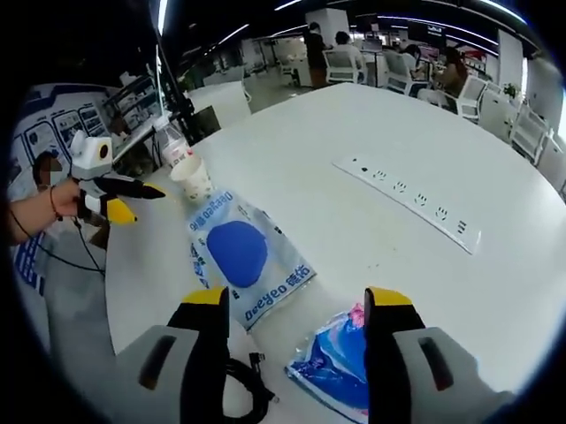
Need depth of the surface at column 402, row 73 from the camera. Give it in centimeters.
151.8

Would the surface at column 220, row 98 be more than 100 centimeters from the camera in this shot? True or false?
true

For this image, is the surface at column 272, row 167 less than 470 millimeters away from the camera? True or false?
true

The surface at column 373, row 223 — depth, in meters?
0.236

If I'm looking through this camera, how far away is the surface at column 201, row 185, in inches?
11.3

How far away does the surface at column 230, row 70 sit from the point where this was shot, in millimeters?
2215

